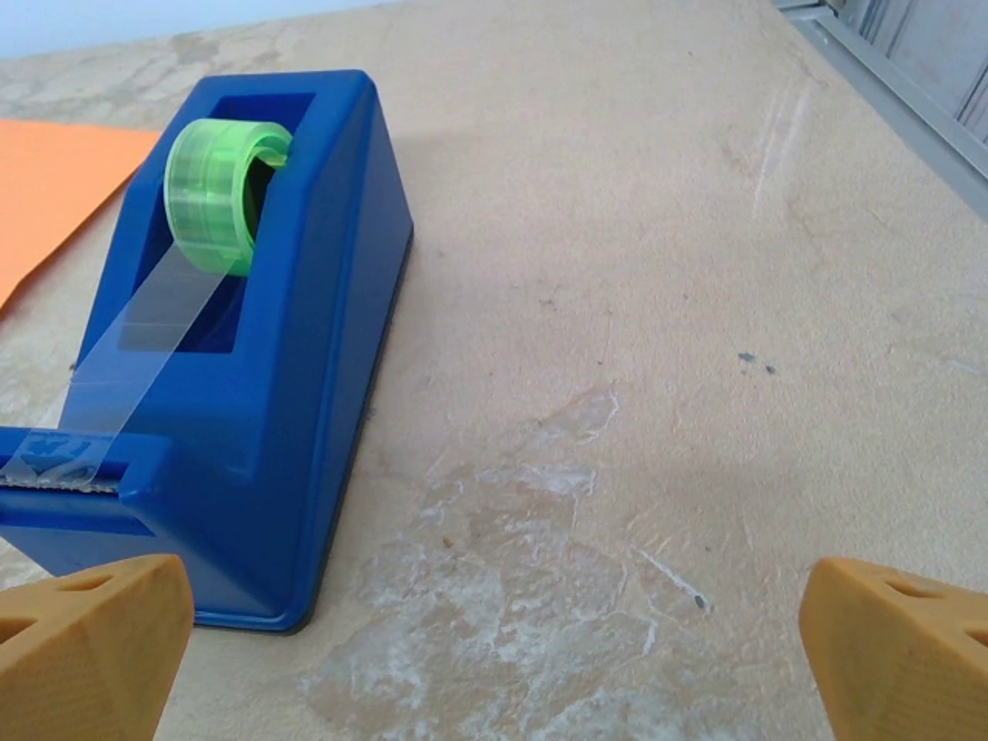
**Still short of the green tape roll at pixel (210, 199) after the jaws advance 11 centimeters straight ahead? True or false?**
False

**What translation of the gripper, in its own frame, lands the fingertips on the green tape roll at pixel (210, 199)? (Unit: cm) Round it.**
Left by 7 centimeters; up by 4 centimeters; forward by 8 centimeters

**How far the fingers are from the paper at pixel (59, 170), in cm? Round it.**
31 centimeters

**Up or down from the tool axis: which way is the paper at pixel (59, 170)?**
Up

